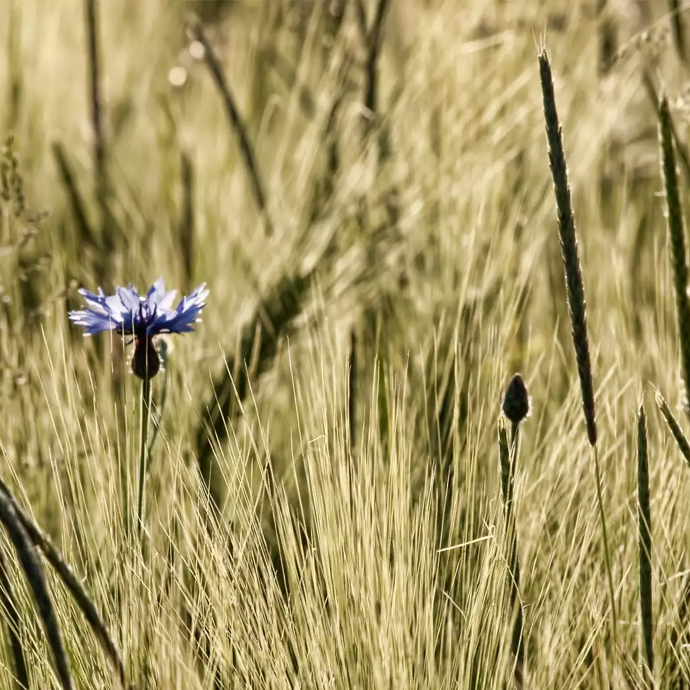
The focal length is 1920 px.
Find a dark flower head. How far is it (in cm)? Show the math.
Pixel: (140, 312)
Opposite edges: (69, 315), (204, 307)
Size in the image = sqrt((204 - 69)^2 + (315 - 307)^2) = 135 px
True size ≈ 3.8 cm
Depth = focal length * true size / size in the image = 1920 * 3.8 / 135 = 54.0 cm
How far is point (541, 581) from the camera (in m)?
0.539
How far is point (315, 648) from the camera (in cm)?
47.8
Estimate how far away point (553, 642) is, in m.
0.504
